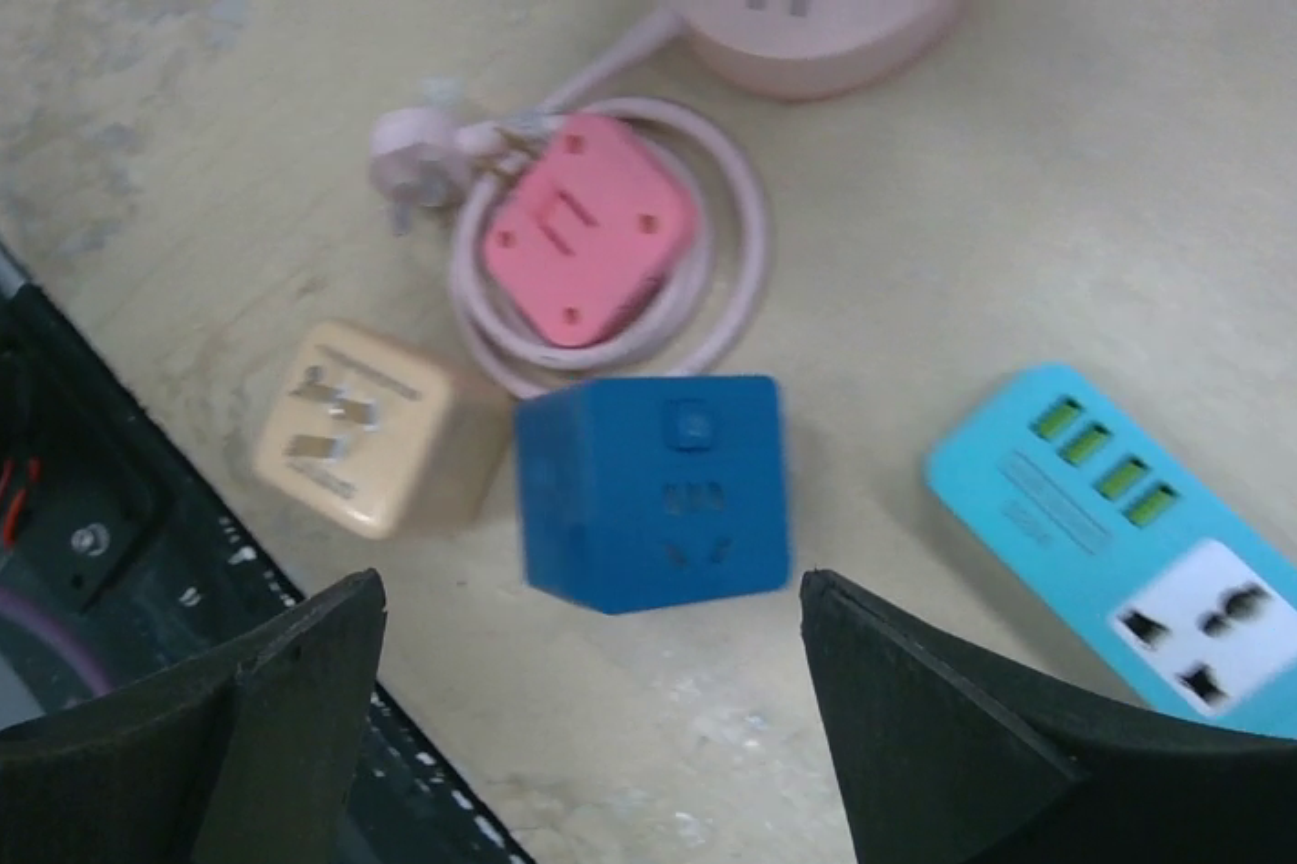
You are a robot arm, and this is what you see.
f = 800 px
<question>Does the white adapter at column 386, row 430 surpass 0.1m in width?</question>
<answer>no</answer>
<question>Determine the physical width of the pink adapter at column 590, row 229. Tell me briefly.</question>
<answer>Just about 0.060m.</answer>
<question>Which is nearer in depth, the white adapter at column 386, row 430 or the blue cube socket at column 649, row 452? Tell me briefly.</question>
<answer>The blue cube socket is the nearer one.</answer>
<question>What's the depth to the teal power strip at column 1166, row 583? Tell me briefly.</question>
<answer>Estimated at 0.201m.</answer>
